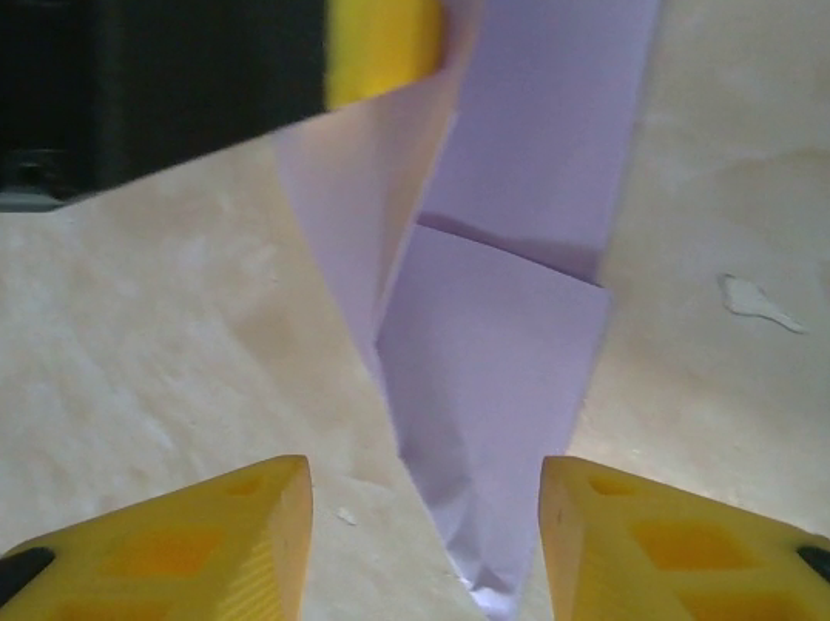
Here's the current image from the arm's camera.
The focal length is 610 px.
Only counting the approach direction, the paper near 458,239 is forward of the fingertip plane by 7 cm.
